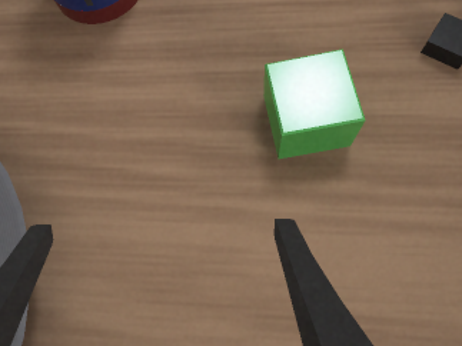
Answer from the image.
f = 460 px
Question: Vertically, in the gripper's view, how far is the block seen at (452, 40) from the jaws' center line?
Answer: up 0.9 inches

Question: Left or right: where is the cube seen at (312, 103) relative to the jaws?
Answer: right

Question: Teleop check — nudging the hand 9 inches forward, would it still be short of the block seen at (452, 40)?
Answer: nope

